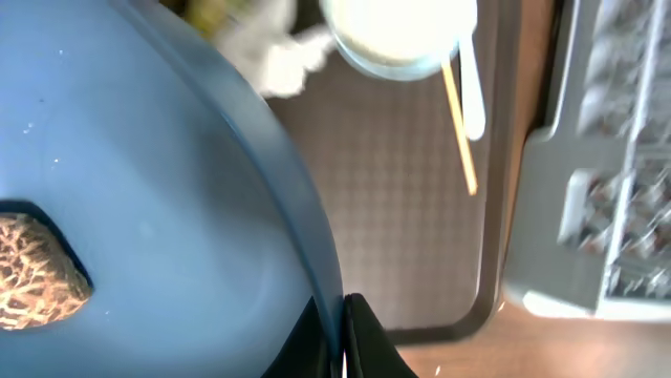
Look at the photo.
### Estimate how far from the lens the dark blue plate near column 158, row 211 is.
4.8 inches

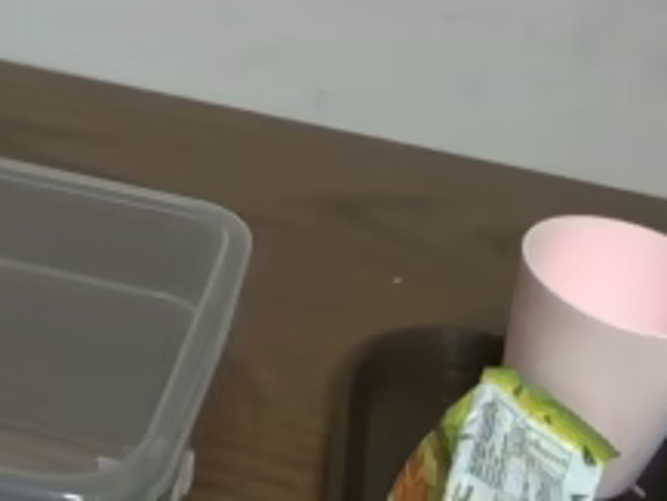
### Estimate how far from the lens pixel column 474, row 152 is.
24.4 inches

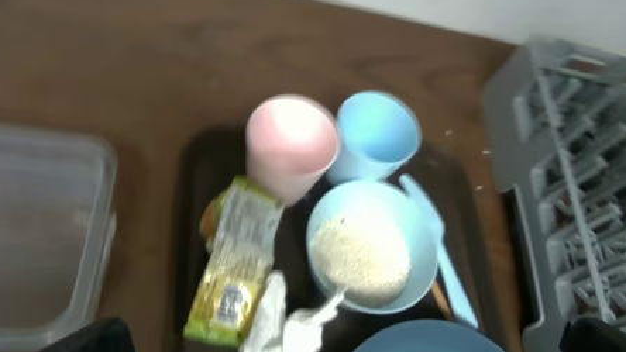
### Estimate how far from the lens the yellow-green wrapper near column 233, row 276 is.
14.2 inches

